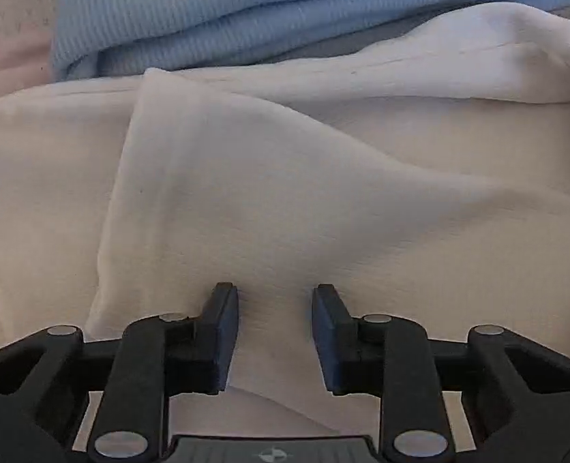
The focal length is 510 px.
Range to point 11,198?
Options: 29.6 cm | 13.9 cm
13.9 cm
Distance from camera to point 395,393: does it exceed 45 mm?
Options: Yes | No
Yes
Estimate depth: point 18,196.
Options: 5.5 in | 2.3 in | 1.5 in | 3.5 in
5.5 in
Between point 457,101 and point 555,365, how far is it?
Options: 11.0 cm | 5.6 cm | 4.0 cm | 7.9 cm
11.0 cm
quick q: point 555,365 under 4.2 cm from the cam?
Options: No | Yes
No
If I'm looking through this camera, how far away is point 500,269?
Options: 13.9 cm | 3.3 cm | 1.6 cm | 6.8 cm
13.9 cm
